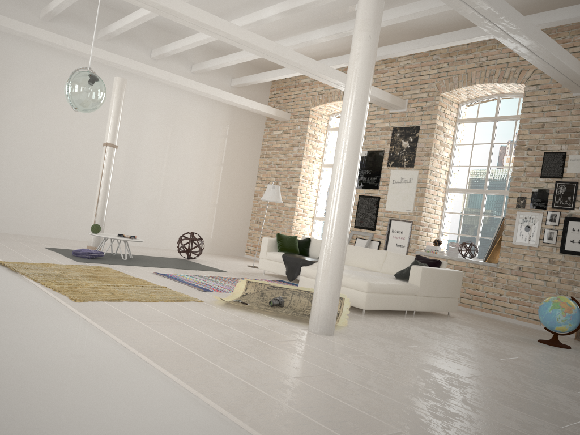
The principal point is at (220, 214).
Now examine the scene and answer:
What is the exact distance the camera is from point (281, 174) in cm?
1225

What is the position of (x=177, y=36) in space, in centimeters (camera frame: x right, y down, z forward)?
(-97, -398, 1128)

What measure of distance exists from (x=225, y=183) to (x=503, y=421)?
9.82 meters

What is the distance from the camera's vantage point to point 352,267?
7925mm

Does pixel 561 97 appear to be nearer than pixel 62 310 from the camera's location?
No

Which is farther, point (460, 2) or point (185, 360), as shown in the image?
point (460, 2)

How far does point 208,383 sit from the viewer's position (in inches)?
110

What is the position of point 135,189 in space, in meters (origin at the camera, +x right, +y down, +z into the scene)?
(-1.85, -0.55, 11.01)

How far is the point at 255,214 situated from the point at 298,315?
7.54 metres

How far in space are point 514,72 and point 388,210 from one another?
308 cm

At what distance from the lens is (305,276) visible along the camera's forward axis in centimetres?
694

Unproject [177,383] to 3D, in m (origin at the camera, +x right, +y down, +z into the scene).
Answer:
(-0.24, 0.93, 2.77)

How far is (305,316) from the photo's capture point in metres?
5.40

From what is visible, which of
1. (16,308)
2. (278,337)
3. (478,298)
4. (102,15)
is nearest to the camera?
(16,308)

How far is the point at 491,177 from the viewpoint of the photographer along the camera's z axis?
29.2 feet

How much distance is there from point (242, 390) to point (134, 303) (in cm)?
217

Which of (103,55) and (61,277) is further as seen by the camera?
(103,55)

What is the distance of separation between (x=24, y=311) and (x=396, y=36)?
27.8 feet

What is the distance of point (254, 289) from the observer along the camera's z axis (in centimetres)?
617

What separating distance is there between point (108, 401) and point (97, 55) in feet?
26.6

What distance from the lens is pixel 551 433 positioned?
2.83 m

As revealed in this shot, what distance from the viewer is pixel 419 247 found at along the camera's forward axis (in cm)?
918

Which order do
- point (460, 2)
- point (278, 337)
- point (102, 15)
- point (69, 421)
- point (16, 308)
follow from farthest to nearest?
point (102, 15)
point (460, 2)
point (278, 337)
point (16, 308)
point (69, 421)
